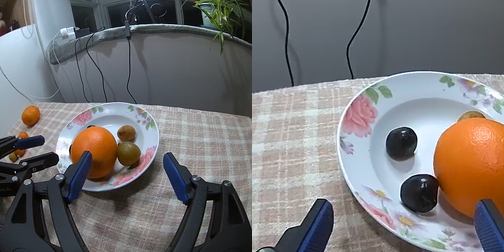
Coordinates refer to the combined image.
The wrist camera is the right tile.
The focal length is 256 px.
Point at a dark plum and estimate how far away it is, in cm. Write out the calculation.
Pixel: (419, 192)
Opposite edges: (417, 213), (420, 174)
Size in the image = √((420 − 417)² + (213 − 174)²) = 39 px
Physical size ≈ 2.6 cm
Depth = focal length × physical size ÷ size in the image = 256 × 2.6 ÷ 39 = 17.1 cm
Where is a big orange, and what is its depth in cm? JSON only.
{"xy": [485, 167], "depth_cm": 14.1}
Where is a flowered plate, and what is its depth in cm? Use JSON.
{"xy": [359, 126], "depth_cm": 19.6}
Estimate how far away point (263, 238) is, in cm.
14.6
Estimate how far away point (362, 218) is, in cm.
17.3
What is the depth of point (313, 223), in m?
0.10
